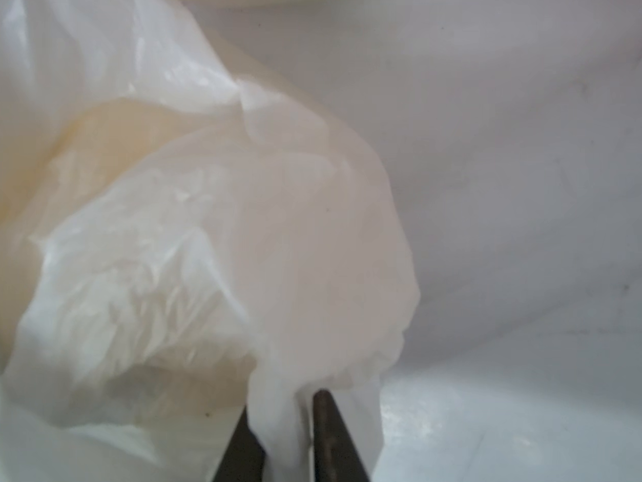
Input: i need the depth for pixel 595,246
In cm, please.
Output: 11.8 centimetres
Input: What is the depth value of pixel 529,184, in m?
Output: 0.120 metres
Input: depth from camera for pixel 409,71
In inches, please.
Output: 4.9 inches
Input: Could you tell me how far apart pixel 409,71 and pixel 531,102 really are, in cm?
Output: 4.0 centimetres
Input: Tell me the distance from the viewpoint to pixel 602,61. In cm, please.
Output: 11.2 centimetres
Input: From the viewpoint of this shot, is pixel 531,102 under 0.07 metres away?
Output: no
